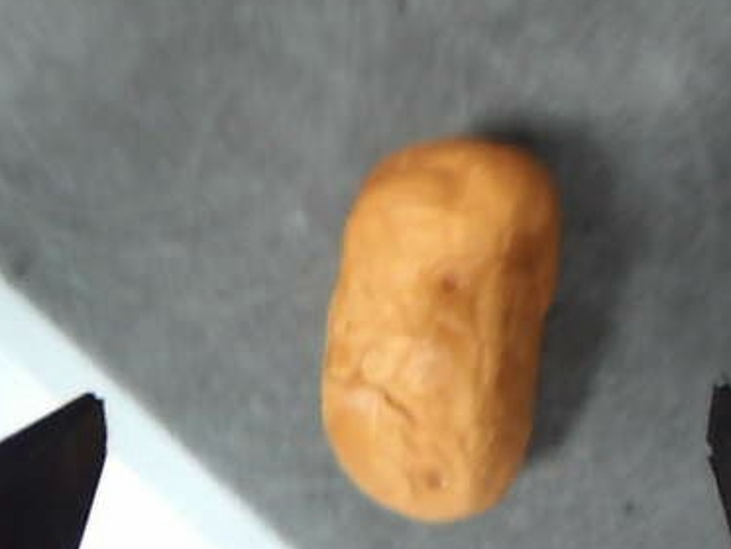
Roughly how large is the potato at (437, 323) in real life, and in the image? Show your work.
Real size: about 8.7 cm
Opposite edges: (405, 515), (468, 140)
Apparent size = sqrt((468 - 405)^2 + (515 - 140)^2) = 380 px
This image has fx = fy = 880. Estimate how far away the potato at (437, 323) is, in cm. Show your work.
Depth = focal length * real size / apparent size = 880 * 8.7 / 380 = 20.1 cm
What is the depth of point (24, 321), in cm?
28.5
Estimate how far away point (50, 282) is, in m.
0.281
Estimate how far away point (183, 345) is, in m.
0.268
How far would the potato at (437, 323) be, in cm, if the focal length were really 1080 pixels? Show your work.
Depth = focal length * real size / apparent size = 1080 * 8.7 / 380 = 24.7 cm
